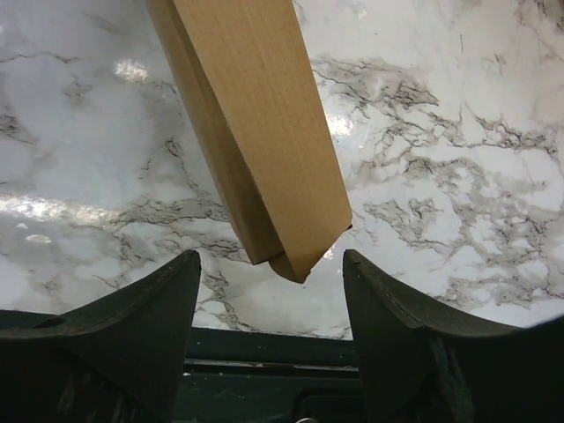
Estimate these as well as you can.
Forward gap along the gripper's axis between gripper tips and the cardboard at [238, 55]?

approximately 0.038 m

Need the left-right offset of the cardboard at [238, 55] wrt the fingertips.

left: 0.010 m

